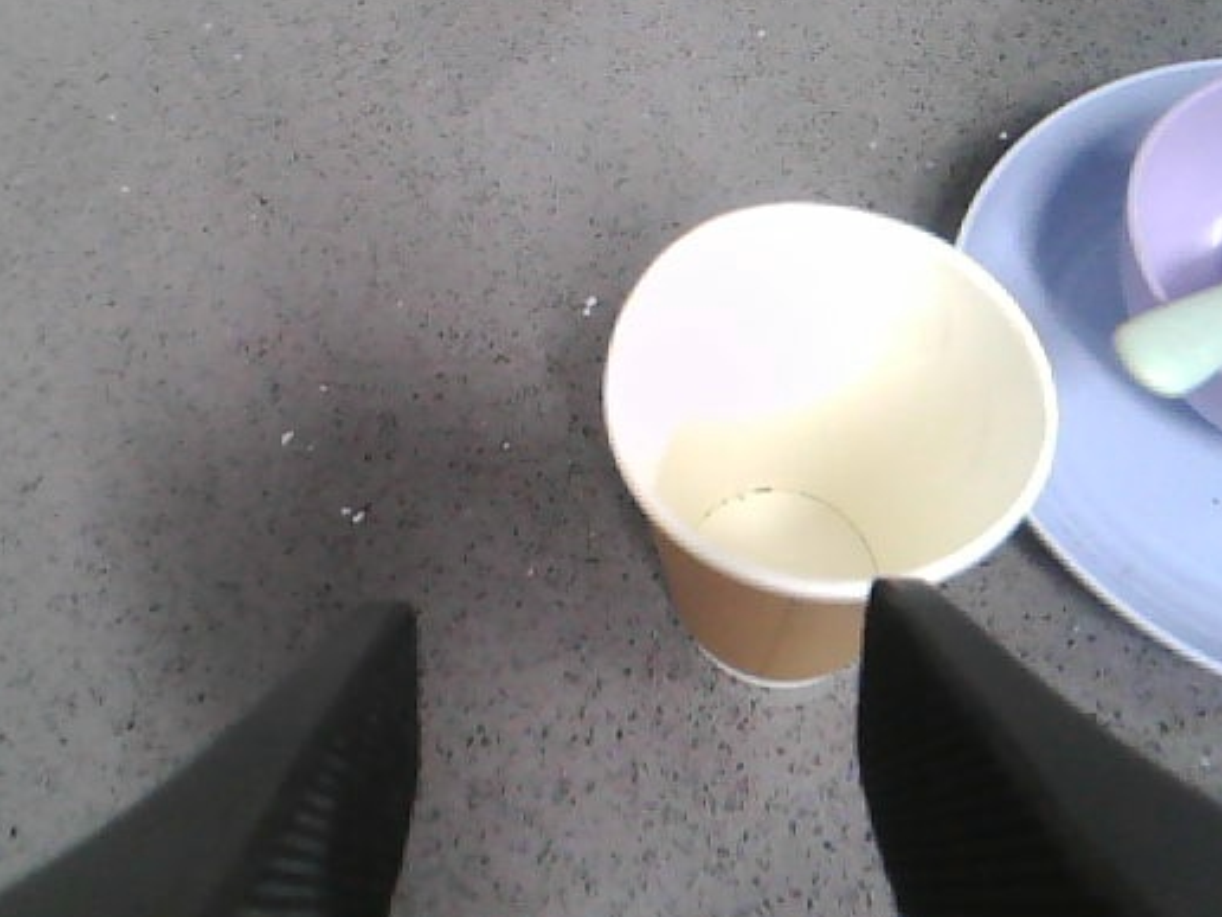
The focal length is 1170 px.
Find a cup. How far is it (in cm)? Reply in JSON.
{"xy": [832, 392], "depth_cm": 28.9}
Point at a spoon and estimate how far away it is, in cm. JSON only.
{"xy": [1185, 340], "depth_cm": 28.9}
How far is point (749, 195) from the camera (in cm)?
41.2
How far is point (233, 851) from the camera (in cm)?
7.4
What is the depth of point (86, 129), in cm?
44.2
